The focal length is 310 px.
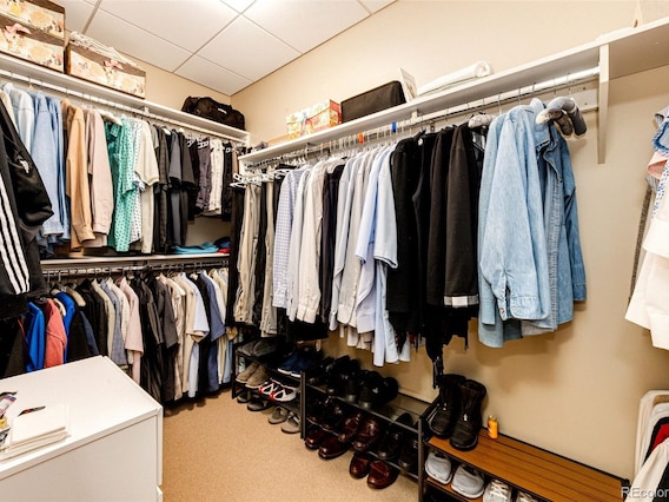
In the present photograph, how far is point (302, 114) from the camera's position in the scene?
2.00 m

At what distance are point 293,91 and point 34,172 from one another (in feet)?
6.30

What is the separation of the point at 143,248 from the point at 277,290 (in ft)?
3.34

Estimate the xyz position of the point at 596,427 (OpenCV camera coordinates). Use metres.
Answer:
(1.07, 0.72, 1.32)

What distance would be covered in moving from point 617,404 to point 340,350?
4.60 ft

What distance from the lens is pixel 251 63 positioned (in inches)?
97.8

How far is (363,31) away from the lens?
6.71 feet

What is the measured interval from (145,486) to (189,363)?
1425mm

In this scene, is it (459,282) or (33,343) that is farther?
(33,343)

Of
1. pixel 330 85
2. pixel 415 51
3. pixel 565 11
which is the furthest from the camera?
pixel 330 85

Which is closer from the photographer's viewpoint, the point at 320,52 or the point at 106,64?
the point at 106,64

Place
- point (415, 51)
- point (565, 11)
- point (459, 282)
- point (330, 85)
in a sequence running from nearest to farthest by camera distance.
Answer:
point (459, 282), point (565, 11), point (415, 51), point (330, 85)

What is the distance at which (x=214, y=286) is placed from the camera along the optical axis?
2260mm

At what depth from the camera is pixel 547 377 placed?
1.43m

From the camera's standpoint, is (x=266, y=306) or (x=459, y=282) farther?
(x=266, y=306)

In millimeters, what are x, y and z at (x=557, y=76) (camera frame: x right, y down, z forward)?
(862, -680, 1246)

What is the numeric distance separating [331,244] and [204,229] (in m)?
1.70

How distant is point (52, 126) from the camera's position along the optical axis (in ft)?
5.29

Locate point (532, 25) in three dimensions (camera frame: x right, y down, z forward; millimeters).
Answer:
(893, -1022, 1447)

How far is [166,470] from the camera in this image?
1611 mm

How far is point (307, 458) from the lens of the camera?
1.75 meters

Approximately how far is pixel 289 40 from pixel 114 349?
238cm

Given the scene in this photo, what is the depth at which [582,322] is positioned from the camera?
1351 mm
